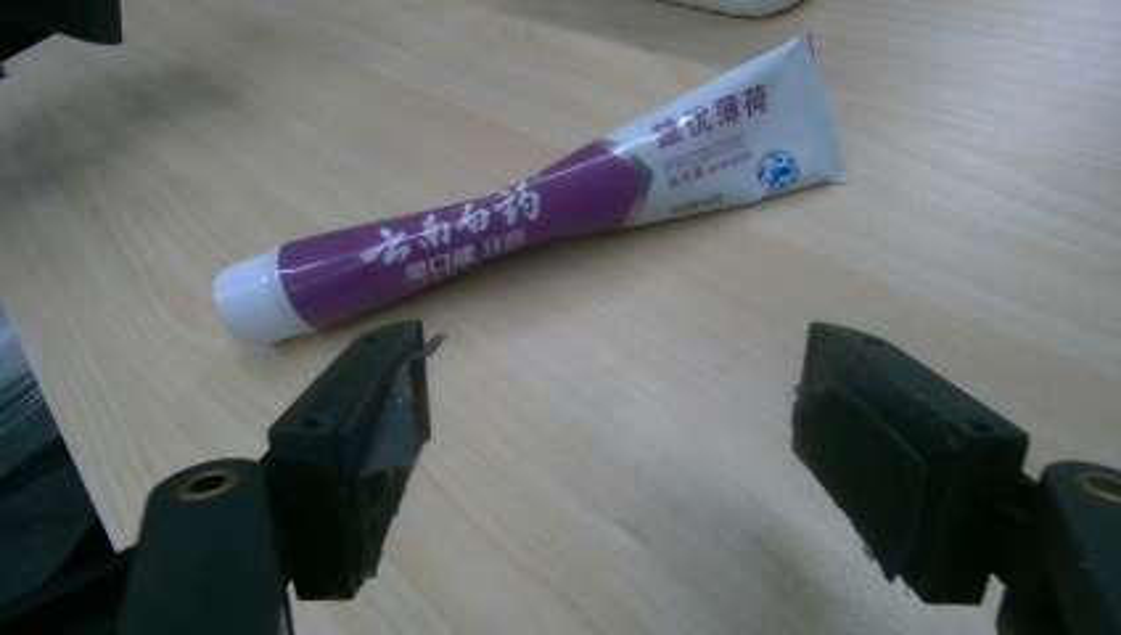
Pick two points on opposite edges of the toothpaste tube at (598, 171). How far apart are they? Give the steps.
True size ≈ 19.4 cm
Edges: (214, 281), (825, 107)
Apparent size = √((825 − 214)² + (281 − 107)²) = 635 px
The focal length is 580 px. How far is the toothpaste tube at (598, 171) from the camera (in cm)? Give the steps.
Distance from the camera = focal length × true size / apparent size = 580 × 19.4 / 635 = 17.7 cm
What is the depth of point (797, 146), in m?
0.177
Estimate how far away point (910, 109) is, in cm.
19.7
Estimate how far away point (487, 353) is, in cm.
17.5
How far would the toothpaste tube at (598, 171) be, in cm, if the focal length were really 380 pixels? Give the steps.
Distance from the camera = focal length × true size / apparent size = 380 × 19.4 / 635 = 11.6 cm
